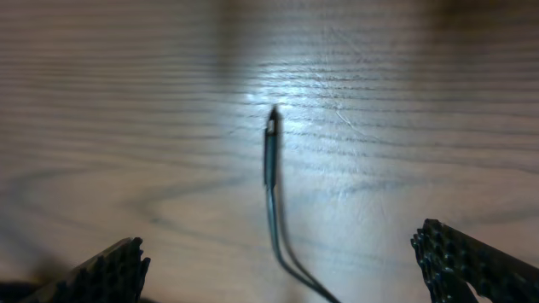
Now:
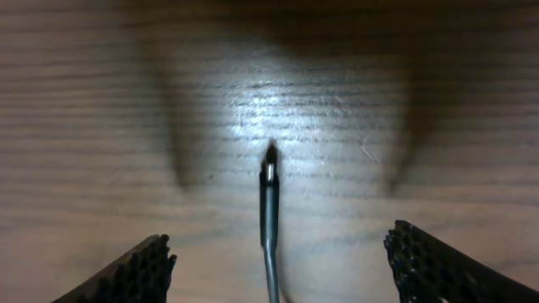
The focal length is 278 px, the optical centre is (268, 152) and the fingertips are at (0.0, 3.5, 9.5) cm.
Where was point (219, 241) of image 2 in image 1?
[227, 187]
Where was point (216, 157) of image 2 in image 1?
[233, 117]
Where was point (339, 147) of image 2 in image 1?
[321, 111]
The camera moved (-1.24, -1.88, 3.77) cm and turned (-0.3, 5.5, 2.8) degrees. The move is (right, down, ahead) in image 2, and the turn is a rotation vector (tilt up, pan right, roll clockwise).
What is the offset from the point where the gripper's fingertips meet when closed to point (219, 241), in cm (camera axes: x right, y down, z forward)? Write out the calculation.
In image 1: (227, 187)
Lens distortion: small
With the camera's turn undone = (227, 187) rotated by (0.3, -5.5, -2.8) degrees = (201, 189)
Parallax in y = 189 - 241 = -52 px
Pixels from centre = 189 - 152 = 37 px
Depth = (focal length * move down - pixels from centre * move ahead) / parallax = (278 * (-1.88) - 37 * 3.77) / (-52) = (-522.64 - 139.49) / (-52) = -662.13 / (-52) = 12.7 cm
Right of the camera = (x - centre x) * depth / focal length = (219 - 268) * 12.7 / 278 = -2.2 cm
Down from the camera = (y - centre y) * depth / focal length = (241 - 152) * 12.7 / 278 = 4.1 cm
Offset = (right, down, depth) - fingertips = (-2.2, 4.1, 12.7) - (0.0, 3.5, 9.5) = (-2.2, 0.6, 3.2) cm
Between the fingers? no
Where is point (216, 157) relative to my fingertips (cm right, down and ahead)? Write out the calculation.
In image 1: (233, 117)
Lens distortion: small
With the camera's turn undone = (233, 117) rotated by (0.3, -5.5, -2.8) degrees = (204, 117)
Parallax in y = 117 - 157 = -40 px
Pixels from centre = 117 - 152 = -35 px
Depth = (focal length * move down - pixels from centre * move ahead) / parallax = (278 * (-1.88) - (-35) * 3.77) / (-40) = (-522.64 - (-131.95)) / (-40) = -390.69 / (-40) = 9.8 cm
Right of the camera = (x - centre x) * depth / focal length = (216 - 268) * 9.8 / 278 = -1.8 cm
Down from the camera = (y - centre y) * depth / focal length = (157 - 152) * 9.8 / 278 = 0.2 cm
Offset = (right, down, depth) - fingertips = (-1.8, 0.2, 9.8) - (0.0, 3.5, 9.5) = (-1.8, -3.3, 0.3) cm
Between the fingers? no
